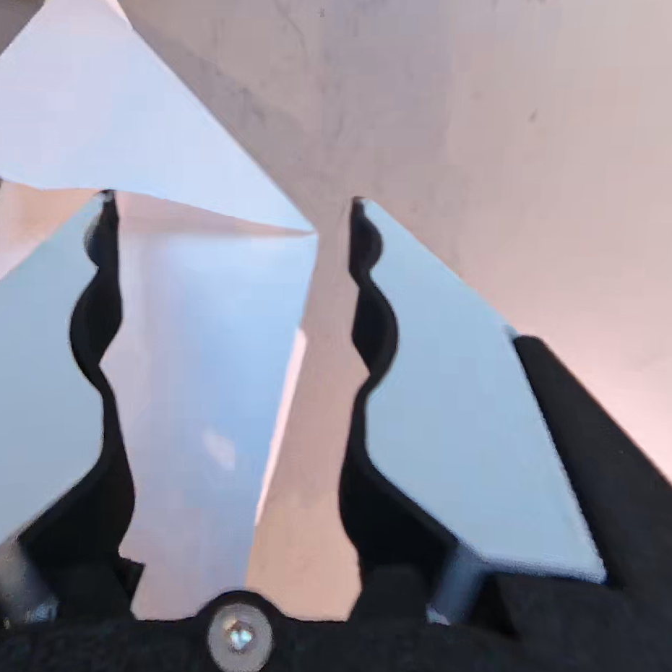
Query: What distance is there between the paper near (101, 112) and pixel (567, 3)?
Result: Roughly 19.7 cm
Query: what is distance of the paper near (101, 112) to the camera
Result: Roughly 20.7 cm
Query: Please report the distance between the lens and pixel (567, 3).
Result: Roughly 24.6 cm
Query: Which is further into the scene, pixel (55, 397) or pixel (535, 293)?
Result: Pixel (535, 293)
